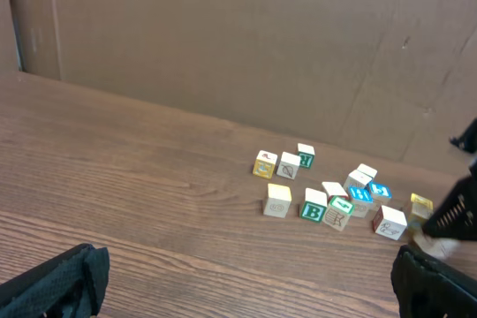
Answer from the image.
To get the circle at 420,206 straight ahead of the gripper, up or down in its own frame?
down
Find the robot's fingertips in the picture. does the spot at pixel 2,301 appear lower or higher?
lower
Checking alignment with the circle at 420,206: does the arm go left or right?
right
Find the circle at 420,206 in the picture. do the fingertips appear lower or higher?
lower
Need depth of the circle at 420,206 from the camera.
~420 mm
